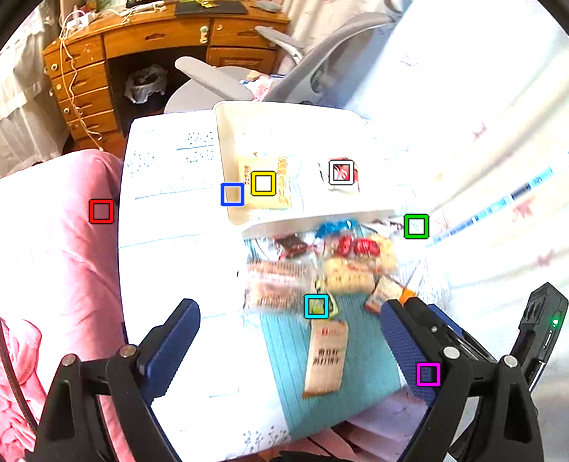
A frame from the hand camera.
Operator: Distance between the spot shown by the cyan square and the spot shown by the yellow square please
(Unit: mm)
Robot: approximately 221 mm
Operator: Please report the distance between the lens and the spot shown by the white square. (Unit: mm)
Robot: approximately 438 mm
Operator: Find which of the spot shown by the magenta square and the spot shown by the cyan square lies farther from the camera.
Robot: the spot shown by the cyan square
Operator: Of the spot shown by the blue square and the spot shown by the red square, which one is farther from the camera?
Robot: the spot shown by the red square
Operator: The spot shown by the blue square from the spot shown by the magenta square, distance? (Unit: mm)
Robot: approximately 362 mm
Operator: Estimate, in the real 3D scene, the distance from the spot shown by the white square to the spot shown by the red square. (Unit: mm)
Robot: approximately 606 mm
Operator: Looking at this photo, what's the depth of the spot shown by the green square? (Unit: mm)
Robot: approximately 523 mm
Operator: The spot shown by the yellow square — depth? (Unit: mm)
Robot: approximately 401 mm
